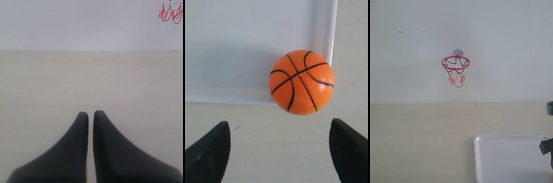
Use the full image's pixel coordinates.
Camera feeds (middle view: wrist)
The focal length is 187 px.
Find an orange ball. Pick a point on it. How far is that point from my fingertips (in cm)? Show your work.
Where the fingertips would meet: at (282, 136), depth ≈ 12.0 cm
Orange ball: at (301, 81), depth ≈ 14.9 cm
Forward = object depth - fingertip depth = 14.9 - 12.0 = 2.9 cm
Right of the fingertips ≈ 1.5 cm
Down from the fingertips ≈ -3.6 cm
Total distance = √(forward² + right² + down²) = √(2.9² + 1.5² + (-3.6)²) = 4.9 cm
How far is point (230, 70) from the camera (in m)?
0.21
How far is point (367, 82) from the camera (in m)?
0.21
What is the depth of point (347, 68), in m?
0.21
